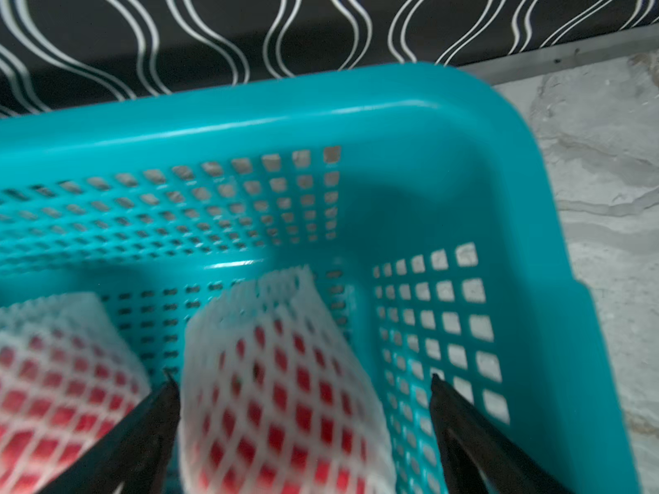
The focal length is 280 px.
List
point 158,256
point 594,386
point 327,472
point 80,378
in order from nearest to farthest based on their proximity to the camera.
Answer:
1. point 594,386
2. point 327,472
3. point 80,378
4. point 158,256

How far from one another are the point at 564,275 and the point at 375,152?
0.059 metres

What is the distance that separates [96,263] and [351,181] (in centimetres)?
15.9

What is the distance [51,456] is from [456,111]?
18.6 centimetres

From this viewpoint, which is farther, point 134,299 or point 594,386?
point 134,299

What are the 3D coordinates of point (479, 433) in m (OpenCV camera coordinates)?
(0.039, 0.045, 0.077)

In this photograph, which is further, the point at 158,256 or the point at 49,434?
the point at 158,256

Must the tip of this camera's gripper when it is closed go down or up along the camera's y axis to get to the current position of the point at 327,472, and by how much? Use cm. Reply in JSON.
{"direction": "down", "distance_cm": 1.8}

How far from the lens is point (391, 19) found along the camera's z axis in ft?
0.541

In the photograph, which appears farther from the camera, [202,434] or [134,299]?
[134,299]

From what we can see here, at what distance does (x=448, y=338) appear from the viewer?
0.107m

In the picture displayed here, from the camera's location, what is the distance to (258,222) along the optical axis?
0.132m

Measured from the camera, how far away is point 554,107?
195mm

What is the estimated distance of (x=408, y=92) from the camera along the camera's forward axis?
7.6 centimetres

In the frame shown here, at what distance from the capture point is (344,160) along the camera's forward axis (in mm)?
94

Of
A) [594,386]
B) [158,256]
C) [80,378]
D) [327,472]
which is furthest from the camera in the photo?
[158,256]

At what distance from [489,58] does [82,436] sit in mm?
318

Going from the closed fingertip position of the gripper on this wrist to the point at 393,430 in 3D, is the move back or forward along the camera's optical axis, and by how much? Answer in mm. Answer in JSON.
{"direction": "forward", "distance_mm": 55}

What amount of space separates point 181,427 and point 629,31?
0.353 meters

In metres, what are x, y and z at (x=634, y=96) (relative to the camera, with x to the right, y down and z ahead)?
(0.198, -0.092, 0.197)

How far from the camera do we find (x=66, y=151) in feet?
0.235

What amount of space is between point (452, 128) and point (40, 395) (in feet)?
0.589

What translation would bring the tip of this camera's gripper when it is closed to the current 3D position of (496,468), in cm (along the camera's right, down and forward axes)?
(4.7, 0.1, -2.5)

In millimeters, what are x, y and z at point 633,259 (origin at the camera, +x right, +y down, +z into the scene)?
(178, 7, 180)

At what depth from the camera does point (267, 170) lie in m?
0.094

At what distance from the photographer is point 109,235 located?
128 millimetres

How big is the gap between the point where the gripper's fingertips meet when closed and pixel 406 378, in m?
0.061
